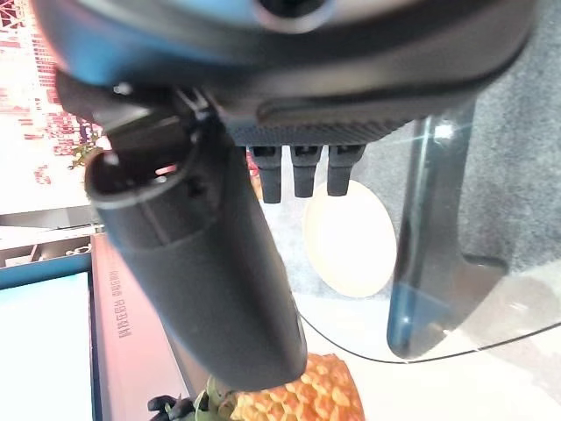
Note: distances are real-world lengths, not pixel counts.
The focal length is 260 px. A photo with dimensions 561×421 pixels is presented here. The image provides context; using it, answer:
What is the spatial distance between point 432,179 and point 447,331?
0.581 ft

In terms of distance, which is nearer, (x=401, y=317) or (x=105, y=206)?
(x=105, y=206)

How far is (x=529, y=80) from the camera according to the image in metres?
0.204

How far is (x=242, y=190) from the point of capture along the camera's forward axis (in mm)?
62

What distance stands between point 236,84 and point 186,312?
50mm

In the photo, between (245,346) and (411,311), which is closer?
(245,346)

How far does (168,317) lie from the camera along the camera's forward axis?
0.064 meters

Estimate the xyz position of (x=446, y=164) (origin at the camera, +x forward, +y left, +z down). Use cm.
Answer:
(26.3, -16.8, -5.4)

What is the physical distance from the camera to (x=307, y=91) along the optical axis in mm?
48

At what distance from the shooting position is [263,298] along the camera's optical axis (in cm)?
7.0

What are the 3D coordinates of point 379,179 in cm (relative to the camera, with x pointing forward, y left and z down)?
(34.4, -13.2, -5.2)

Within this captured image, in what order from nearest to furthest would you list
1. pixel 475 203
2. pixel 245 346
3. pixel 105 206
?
pixel 105 206 → pixel 245 346 → pixel 475 203

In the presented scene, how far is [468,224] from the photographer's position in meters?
0.263

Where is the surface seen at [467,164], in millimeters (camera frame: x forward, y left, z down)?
(252, -181, -52)

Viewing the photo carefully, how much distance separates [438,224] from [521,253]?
7.0 centimetres

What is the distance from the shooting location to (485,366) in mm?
277

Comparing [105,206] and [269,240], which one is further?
[269,240]

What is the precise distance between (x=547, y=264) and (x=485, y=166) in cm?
9.6

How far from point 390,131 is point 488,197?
9.38 inches

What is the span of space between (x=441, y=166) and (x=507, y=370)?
0.218m

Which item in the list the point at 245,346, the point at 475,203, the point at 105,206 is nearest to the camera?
the point at 105,206

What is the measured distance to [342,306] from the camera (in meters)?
0.446

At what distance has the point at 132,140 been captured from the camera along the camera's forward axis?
49 mm
